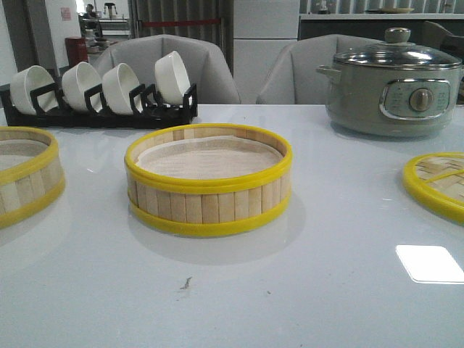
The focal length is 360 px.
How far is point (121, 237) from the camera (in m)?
0.41
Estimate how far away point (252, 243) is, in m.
0.40
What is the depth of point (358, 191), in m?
0.51
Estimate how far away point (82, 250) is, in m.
0.39
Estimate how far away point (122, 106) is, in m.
0.74
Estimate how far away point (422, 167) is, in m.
0.52
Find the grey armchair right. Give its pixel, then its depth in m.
(294, 74), 1.083 m
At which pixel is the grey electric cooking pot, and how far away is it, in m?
(396, 87), 0.628 m
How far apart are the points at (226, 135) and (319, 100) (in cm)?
60.2
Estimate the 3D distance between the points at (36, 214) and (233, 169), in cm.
26.0
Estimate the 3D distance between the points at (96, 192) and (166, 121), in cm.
28.8
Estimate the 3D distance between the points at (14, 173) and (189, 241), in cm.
22.0
